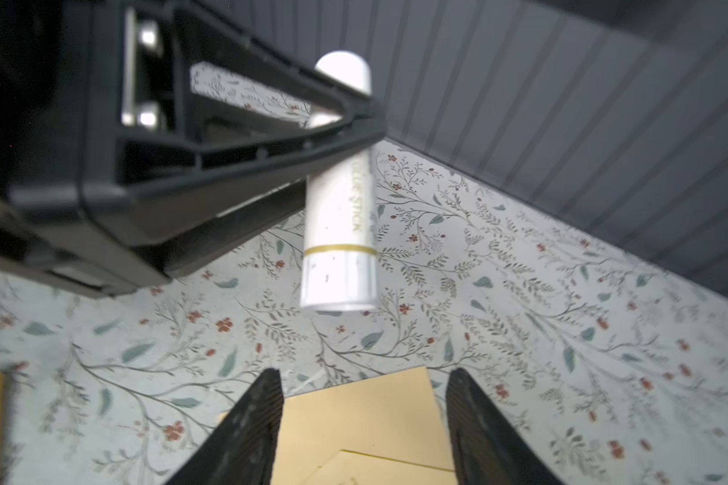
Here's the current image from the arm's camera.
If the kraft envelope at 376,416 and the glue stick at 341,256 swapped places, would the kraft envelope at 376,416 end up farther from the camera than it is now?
no
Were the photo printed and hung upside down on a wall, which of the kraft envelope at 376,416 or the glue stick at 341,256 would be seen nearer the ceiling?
the kraft envelope
